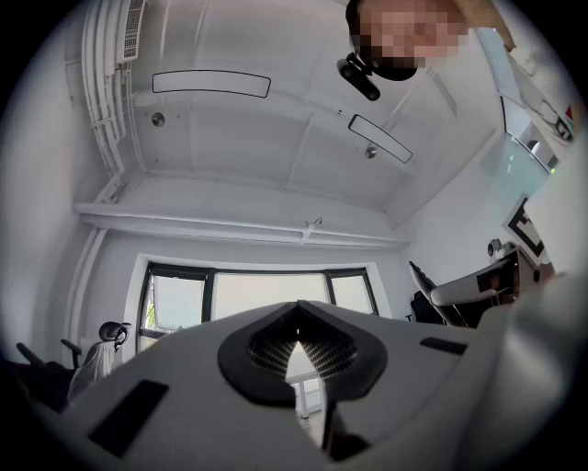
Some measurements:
[INFO] closer one (the surface at x=269, y=239, the surface at x=369, y=270): surface at x=269, y=239
[INFO] camera depth of the surface at x=252, y=160 (m): 1.93
[INFO] the surface at x=303, y=137 depth from viewpoint (m): 1.72
[INFO] the surface at x=374, y=281 observed depth (m): 2.21
[INFO] viewer distance to the surface at x=245, y=176 (m): 2.11
[INFO] the surface at x=382, y=288 distance from lens (m): 2.02
[INFO] measured distance the surface at x=245, y=176 to the surface at x=303, y=137 (m): 1.09
